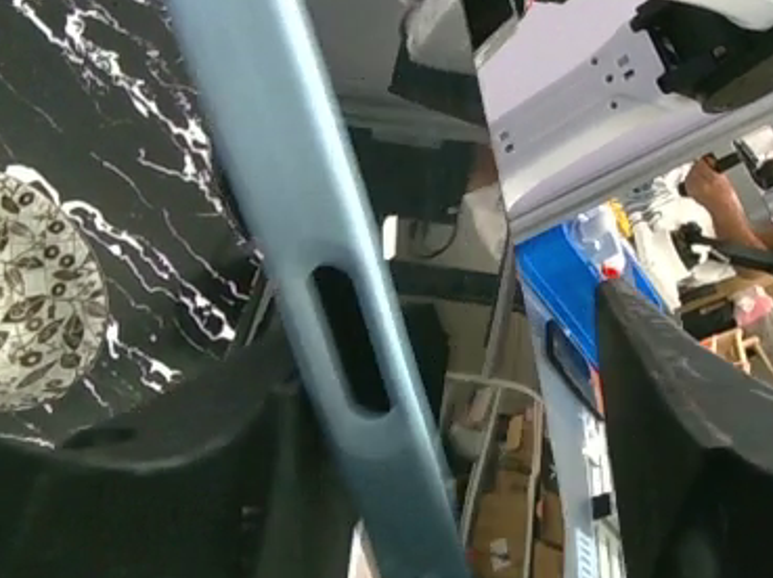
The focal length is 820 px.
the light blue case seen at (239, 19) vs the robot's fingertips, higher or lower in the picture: higher
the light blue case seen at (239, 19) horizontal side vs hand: left
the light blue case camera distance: 7.5 centimetres
